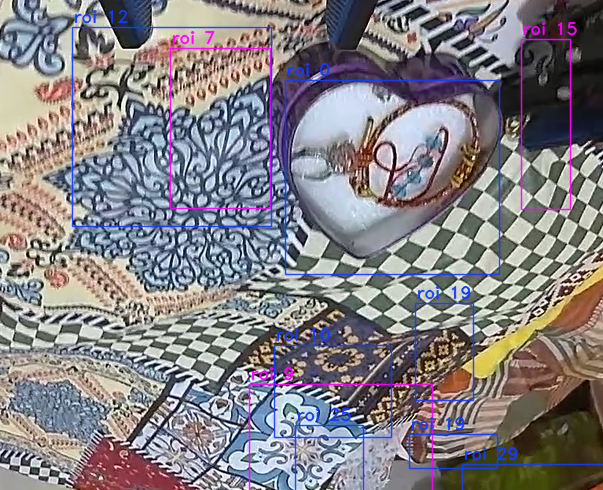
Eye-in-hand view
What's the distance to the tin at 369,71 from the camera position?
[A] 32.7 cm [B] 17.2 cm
B
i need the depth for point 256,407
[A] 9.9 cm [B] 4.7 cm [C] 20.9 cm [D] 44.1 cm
D
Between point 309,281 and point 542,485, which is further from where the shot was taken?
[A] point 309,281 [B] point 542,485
B
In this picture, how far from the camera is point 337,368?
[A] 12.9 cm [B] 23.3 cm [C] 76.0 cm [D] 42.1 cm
D
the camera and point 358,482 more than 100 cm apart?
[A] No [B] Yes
A
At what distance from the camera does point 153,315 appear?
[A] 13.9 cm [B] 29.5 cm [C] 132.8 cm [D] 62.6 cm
B
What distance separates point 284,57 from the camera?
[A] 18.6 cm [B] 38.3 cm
A
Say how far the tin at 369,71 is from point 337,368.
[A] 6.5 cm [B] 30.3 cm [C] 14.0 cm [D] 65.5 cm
B
